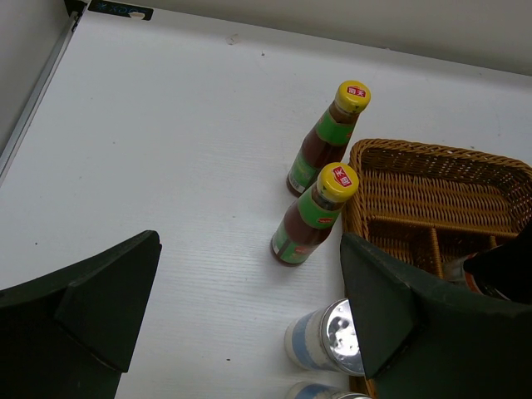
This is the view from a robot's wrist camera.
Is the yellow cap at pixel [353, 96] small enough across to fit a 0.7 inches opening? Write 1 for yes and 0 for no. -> 0
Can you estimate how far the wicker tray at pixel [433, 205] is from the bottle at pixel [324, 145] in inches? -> 9.3
